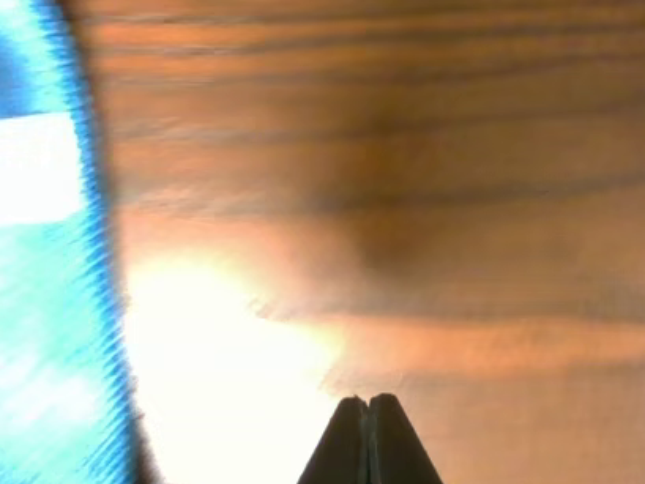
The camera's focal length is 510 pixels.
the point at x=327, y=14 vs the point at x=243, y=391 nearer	point at x=327, y=14
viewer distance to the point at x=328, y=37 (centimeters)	11
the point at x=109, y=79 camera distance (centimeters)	12
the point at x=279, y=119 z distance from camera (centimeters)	12
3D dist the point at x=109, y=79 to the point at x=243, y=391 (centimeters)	8
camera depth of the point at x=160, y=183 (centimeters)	12
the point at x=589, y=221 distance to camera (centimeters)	12
